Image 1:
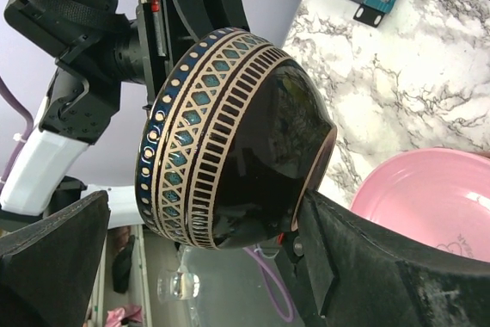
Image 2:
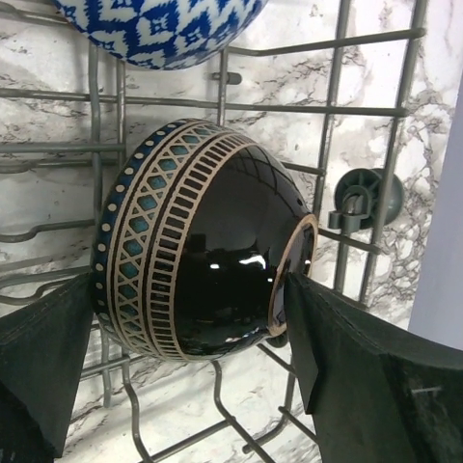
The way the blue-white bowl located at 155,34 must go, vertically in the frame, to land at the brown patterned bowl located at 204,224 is down.
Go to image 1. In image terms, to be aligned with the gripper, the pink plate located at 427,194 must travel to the left.
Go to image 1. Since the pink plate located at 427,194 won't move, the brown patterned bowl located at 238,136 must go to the right in the image to meet it.
